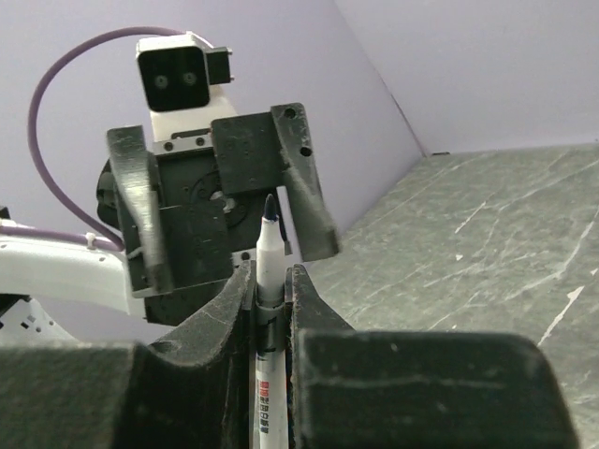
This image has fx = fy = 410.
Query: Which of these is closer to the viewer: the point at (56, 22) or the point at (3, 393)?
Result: the point at (3, 393)
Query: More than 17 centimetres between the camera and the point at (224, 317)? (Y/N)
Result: N
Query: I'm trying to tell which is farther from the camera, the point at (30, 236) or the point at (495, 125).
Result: the point at (495, 125)
